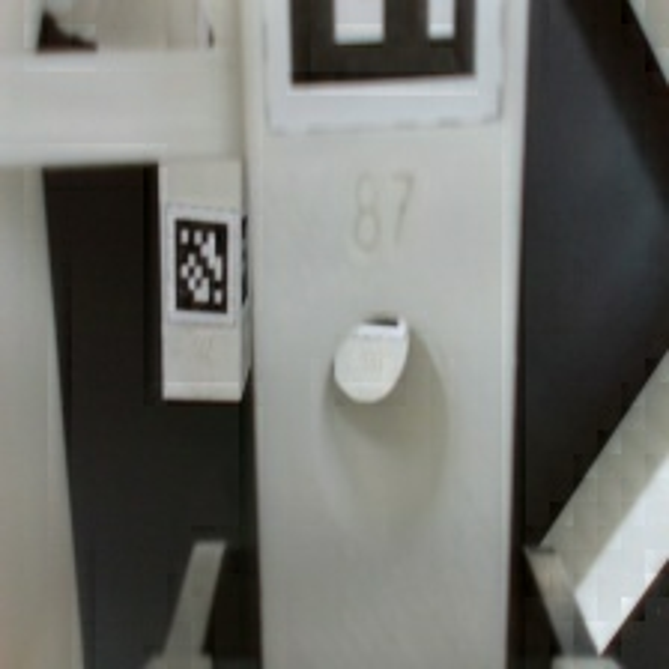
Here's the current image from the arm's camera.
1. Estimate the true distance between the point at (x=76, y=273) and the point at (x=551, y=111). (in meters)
0.213
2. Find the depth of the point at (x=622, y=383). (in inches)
8.5
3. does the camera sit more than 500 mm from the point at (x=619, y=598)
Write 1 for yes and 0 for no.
0
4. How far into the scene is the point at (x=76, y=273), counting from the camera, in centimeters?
21.3
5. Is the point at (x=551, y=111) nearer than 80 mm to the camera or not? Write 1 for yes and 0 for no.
0
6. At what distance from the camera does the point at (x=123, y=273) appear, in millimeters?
213
